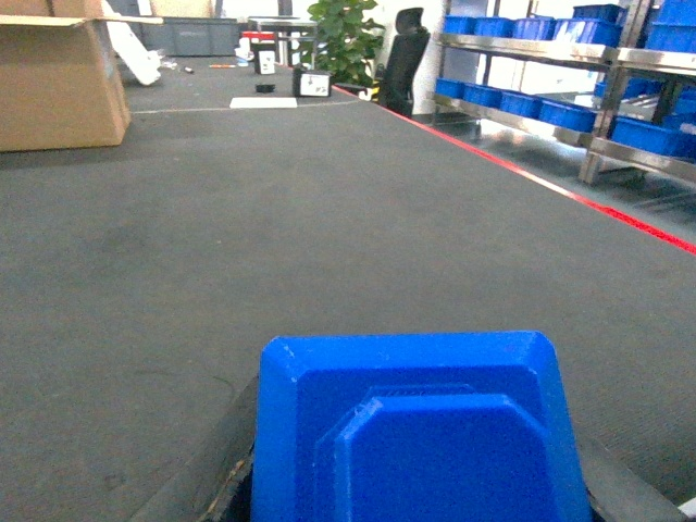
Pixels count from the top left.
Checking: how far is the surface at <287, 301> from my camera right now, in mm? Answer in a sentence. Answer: The camera is separated from the surface at <287, 301> by 490 mm.
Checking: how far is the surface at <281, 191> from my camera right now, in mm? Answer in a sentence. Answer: The camera is separated from the surface at <281, 191> by 782 mm.
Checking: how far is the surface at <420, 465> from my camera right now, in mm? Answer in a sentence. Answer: The camera is separated from the surface at <420, 465> by 59 mm.
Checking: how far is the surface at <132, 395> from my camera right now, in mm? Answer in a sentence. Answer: The camera is separated from the surface at <132, 395> by 365 mm.
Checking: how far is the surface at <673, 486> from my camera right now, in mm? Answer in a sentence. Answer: The camera is separated from the surface at <673, 486> by 319 mm.
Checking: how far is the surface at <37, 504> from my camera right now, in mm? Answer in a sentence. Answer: The camera is separated from the surface at <37, 504> by 283 mm.
